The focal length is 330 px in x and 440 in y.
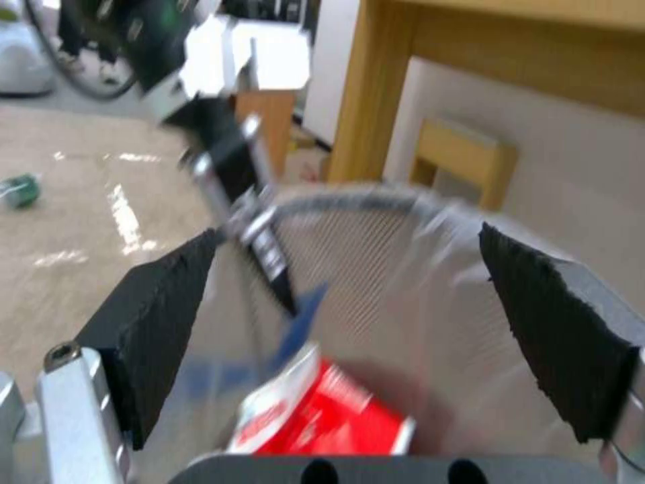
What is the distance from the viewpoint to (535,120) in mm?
1261

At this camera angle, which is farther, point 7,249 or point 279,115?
point 279,115

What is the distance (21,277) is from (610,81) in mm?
1674

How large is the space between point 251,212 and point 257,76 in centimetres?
6.4

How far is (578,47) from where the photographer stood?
1.100 metres

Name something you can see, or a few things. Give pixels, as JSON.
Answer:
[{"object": "carton", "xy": [323, 413]}]

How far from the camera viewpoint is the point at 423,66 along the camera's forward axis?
5.300 ft

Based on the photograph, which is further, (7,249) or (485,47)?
(485,47)

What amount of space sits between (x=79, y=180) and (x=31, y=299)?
0.548 m

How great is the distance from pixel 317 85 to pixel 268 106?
101.5 centimetres

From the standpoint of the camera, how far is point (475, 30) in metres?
1.355

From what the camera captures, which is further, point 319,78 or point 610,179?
point 319,78

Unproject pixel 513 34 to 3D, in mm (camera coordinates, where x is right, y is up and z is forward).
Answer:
(728, 595, 1248)

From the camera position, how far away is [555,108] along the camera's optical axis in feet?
3.950

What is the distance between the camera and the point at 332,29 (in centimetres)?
223.8

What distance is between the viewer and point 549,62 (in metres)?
1.171

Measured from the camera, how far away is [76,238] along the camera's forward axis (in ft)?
2.842

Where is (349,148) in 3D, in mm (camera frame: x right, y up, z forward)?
(123, 327, 1528)
